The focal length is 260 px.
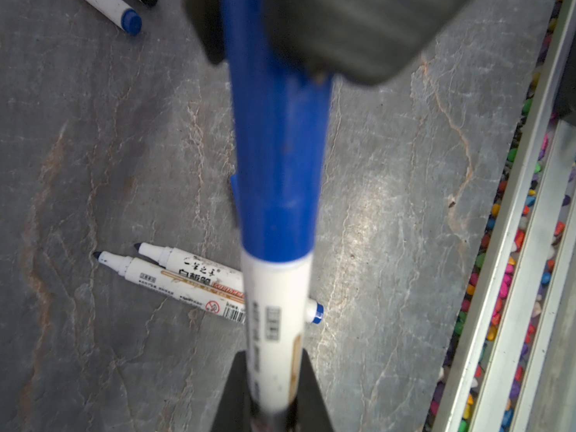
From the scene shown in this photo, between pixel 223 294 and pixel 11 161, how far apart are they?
0.158 metres

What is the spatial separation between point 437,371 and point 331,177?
14.8 cm

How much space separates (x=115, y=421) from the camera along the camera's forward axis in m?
0.152

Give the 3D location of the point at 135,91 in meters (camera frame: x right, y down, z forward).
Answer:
(-0.104, -0.080, 0.171)

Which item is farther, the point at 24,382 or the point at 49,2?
the point at 49,2

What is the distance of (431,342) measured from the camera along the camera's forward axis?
195 mm

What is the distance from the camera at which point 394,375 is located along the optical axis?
187mm

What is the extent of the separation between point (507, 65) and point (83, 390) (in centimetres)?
37.7

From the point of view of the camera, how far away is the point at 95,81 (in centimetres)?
16.7

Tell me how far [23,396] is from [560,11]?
482 mm

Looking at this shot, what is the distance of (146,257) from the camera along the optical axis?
16.4 cm

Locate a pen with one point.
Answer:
(278,296)

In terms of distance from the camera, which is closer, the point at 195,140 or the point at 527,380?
the point at 195,140

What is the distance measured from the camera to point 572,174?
23.2 centimetres

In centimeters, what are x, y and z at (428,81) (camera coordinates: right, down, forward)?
(10.6, -9.7, 21.2)

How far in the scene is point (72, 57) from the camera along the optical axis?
6.52 inches

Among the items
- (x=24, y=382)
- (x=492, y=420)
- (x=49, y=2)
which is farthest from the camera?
(x=492, y=420)

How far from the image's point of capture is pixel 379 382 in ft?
0.607
